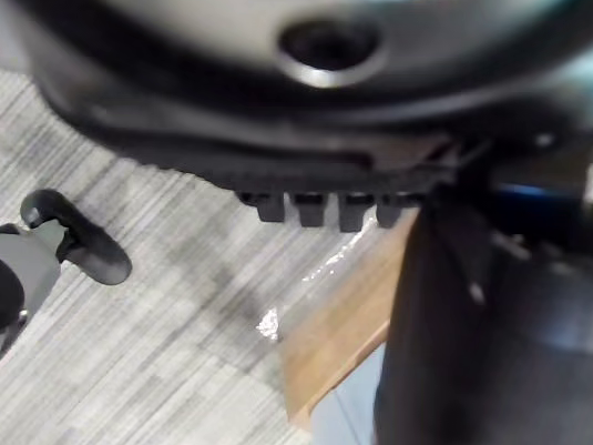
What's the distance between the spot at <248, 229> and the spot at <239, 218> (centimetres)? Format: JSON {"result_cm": 2.7}
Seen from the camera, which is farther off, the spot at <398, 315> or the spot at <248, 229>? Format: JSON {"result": "spot at <248, 229>"}
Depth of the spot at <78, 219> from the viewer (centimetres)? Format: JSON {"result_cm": 56.3}
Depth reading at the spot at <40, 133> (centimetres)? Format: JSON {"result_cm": 55.5}
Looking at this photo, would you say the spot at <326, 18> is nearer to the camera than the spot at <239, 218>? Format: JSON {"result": true}
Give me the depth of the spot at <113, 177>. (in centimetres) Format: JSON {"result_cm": 58.2}
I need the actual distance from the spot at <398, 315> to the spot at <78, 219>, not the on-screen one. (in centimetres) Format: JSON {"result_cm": 61.7}
